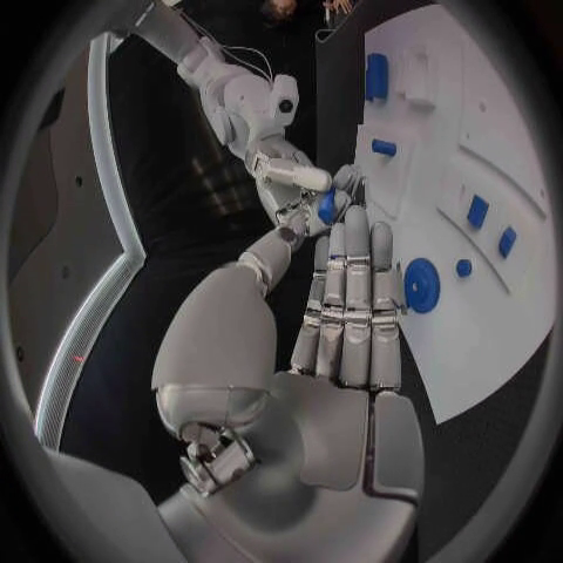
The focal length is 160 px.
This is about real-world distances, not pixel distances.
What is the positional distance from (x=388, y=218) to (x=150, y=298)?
5.301 ft

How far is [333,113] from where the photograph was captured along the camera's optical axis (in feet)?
1.181

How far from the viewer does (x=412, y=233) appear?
0.584 ft

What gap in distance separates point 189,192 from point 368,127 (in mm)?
1413

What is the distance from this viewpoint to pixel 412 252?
0.183 m

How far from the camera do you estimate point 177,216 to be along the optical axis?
1.290 meters

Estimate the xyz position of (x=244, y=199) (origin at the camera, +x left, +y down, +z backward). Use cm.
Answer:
(32.0, -55.5, -124.8)

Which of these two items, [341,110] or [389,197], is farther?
[341,110]

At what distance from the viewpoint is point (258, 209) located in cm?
130.5

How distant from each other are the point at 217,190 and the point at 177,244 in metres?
0.727

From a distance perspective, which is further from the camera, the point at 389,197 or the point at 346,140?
the point at 346,140

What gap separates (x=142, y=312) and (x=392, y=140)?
1635 mm

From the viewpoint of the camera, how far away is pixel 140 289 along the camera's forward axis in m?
1.202

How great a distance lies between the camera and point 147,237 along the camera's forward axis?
138.3 cm

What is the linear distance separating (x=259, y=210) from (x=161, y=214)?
1.013 meters

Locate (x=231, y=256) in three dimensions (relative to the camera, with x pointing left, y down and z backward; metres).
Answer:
(0.439, -0.177, -1.322)

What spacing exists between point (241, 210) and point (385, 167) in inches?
50.22

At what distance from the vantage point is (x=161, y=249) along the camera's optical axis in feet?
4.902

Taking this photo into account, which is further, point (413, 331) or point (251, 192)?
point (251, 192)

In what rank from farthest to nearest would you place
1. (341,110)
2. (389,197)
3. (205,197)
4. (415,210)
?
(205,197) → (341,110) → (389,197) → (415,210)

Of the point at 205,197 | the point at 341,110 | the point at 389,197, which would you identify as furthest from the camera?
the point at 205,197

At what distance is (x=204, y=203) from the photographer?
124.3 centimetres

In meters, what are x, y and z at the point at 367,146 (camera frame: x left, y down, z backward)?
(-0.162, -0.206, -0.232)
